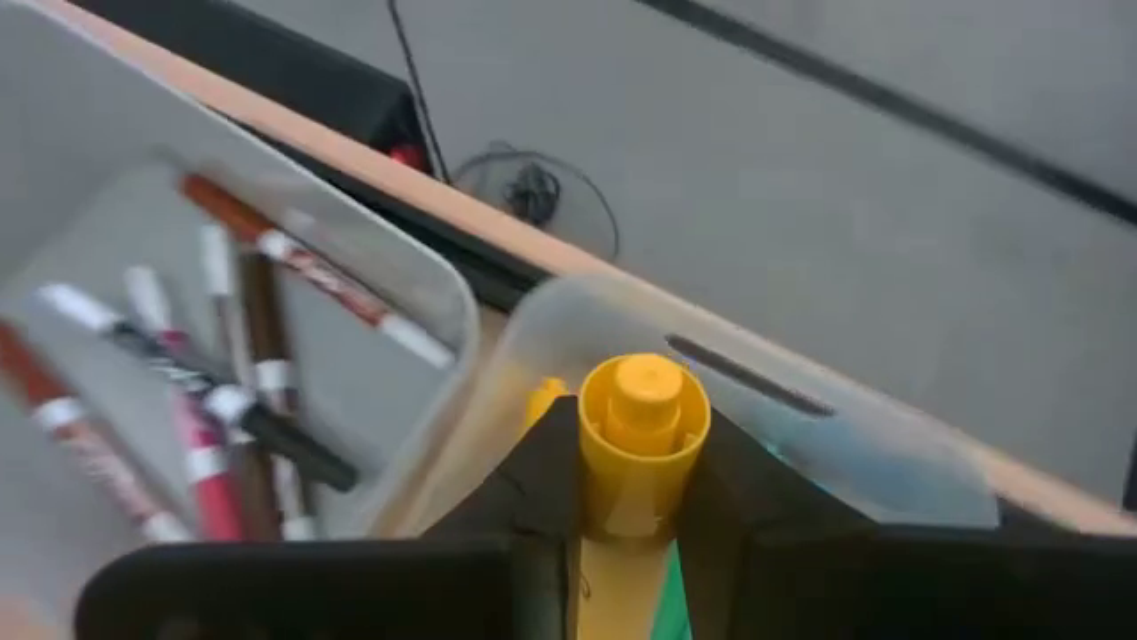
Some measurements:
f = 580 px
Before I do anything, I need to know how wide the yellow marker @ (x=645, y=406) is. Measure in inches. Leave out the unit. 0.6
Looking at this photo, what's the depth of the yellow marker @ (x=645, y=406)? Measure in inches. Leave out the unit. 3.0
